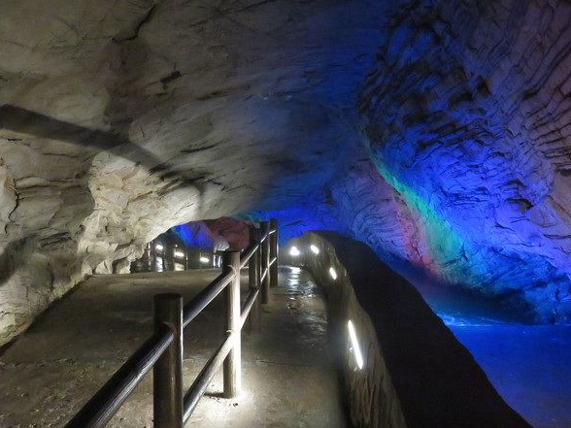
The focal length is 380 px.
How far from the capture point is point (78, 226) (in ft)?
18.6

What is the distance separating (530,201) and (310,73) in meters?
4.31

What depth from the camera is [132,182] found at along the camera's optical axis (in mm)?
7561

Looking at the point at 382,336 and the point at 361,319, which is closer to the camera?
the point at 382,336

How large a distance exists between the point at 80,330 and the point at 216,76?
12.5 feet

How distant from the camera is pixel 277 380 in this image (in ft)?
10.6

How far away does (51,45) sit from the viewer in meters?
3.51

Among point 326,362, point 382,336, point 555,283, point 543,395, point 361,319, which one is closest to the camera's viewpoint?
point 382,336

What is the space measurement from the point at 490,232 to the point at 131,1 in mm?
8092

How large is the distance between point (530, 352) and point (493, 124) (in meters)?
4.73

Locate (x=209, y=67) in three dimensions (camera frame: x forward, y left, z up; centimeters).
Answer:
(526, 105, 201)

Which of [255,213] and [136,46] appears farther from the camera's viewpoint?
[255,213]

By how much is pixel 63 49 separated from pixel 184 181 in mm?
5396

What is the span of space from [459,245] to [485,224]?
2.68 meters

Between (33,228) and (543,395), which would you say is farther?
(543,395)

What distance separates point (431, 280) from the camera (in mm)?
12442

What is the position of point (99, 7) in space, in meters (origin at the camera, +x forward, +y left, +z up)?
(3.56, 1.73, 1.92)

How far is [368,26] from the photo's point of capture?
5365 millimetres

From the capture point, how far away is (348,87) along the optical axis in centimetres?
722

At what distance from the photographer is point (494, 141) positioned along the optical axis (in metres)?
6.13

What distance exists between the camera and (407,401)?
1.61 meters

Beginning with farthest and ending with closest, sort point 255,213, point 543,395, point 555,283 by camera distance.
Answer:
point 255,213, point 555,283, point 543,395

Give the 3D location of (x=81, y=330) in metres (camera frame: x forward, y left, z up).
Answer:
(4.36, 2.40, -1.37)
